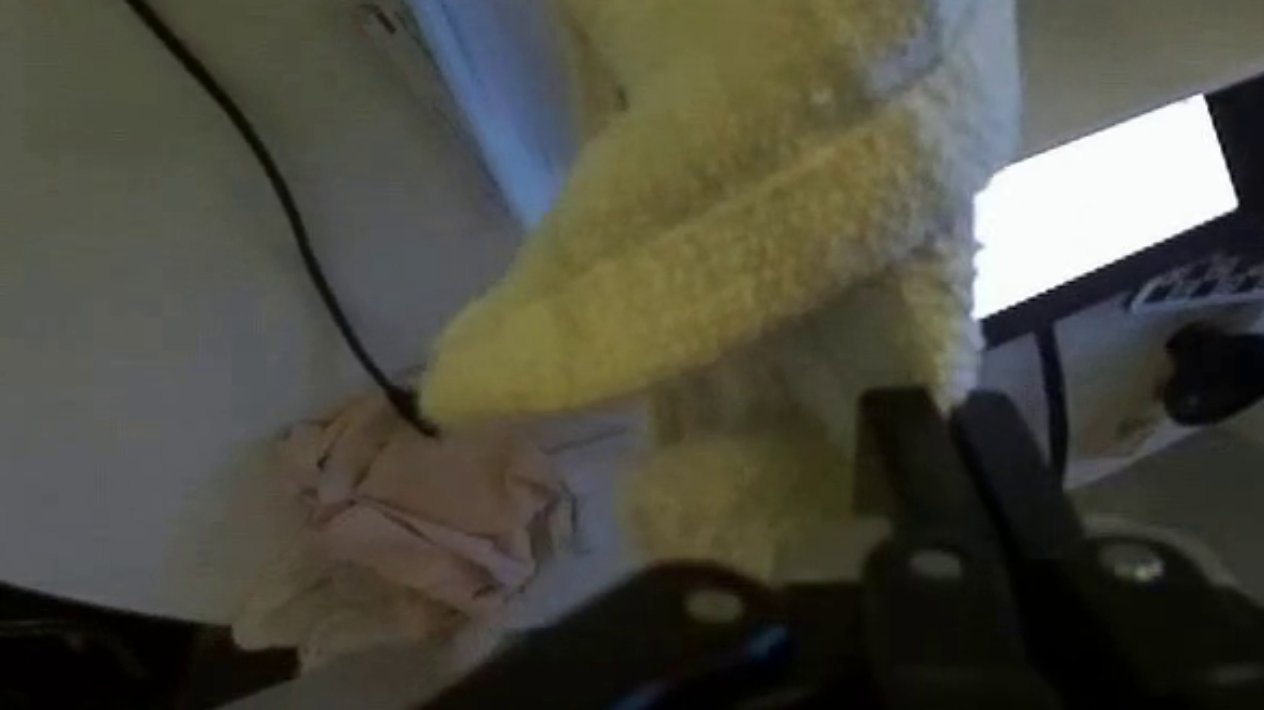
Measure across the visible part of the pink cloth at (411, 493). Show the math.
Physical span ≈ 17.0 cm
Opposite edges: (282, 441), (537, 545)
Span in pixels = √((537 - 282)² + (545 - 441)²) = 275 px
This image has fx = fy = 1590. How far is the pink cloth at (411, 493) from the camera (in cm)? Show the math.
Distance from the camera = focal length × physical span / span in pixels = 1590 × 17.0 / 275 = 98.3 cm
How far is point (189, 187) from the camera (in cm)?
80.2
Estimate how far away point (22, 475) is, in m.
0.940
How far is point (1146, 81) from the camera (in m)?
0.702
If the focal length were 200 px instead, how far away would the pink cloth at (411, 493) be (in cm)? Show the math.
Distance from the camera = focal length × physical span / span in pixels = 200 × 17.0 / 275 = 12.4 cm
